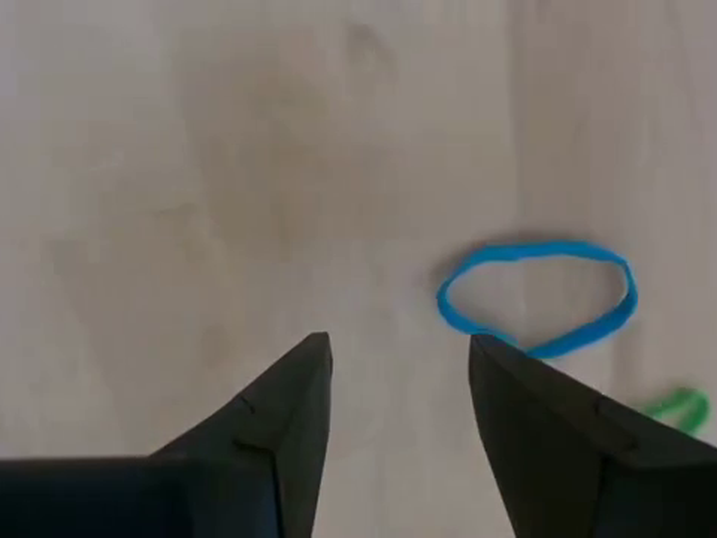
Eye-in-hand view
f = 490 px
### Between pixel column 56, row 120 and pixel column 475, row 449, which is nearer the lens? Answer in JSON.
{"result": "pixel column 56, row 120"}

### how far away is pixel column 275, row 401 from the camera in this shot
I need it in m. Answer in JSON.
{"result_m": 0.071}

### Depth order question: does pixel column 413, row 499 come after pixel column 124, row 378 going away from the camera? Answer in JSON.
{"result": true}

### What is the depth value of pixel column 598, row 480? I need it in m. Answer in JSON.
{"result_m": 0.061}

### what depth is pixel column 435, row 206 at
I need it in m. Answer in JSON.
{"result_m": 0.149}

